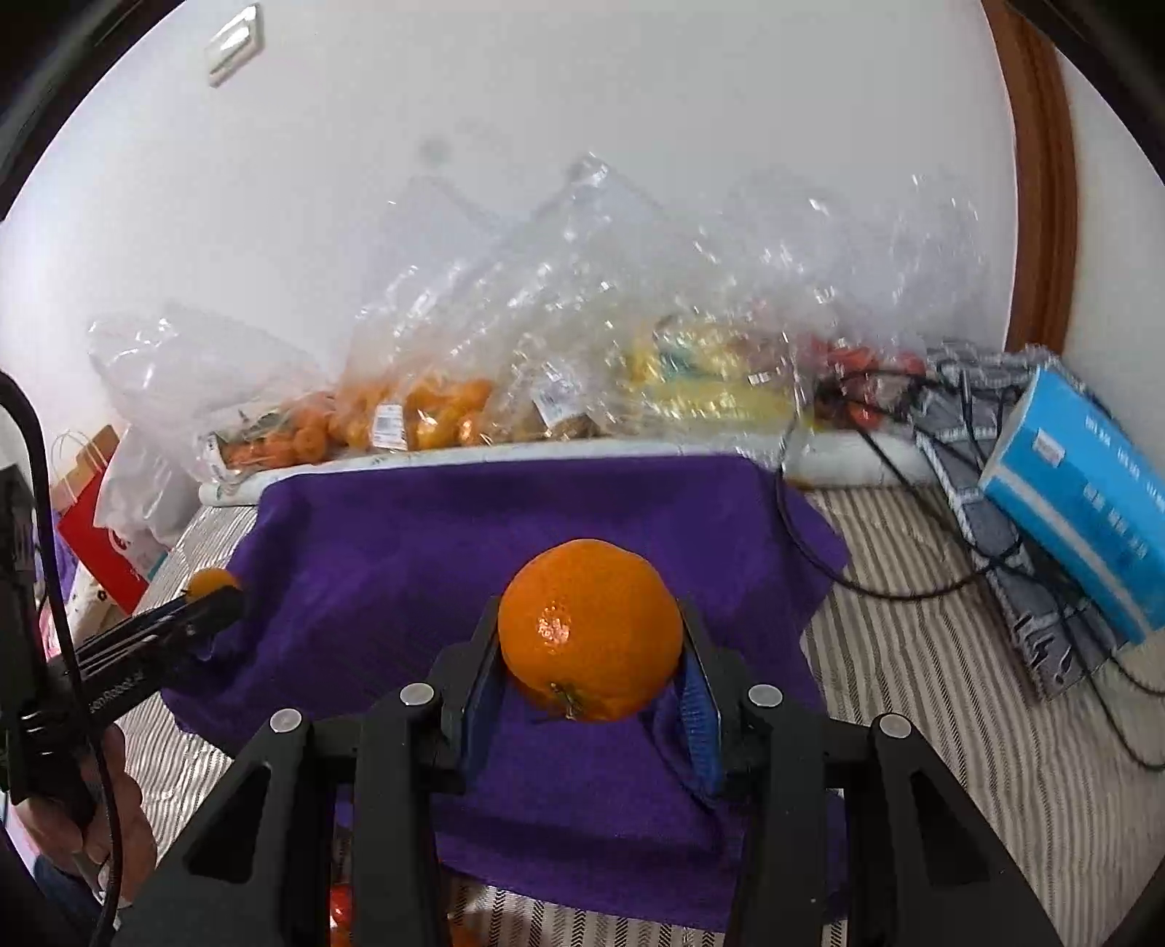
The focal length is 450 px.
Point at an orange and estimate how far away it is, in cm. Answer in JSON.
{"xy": [588, 619], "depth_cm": 9.1}
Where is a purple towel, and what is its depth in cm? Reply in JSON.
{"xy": [362, 573], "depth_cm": 25.8}
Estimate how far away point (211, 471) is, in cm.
33.4
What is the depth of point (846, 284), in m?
0.25
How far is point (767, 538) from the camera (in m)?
0.19
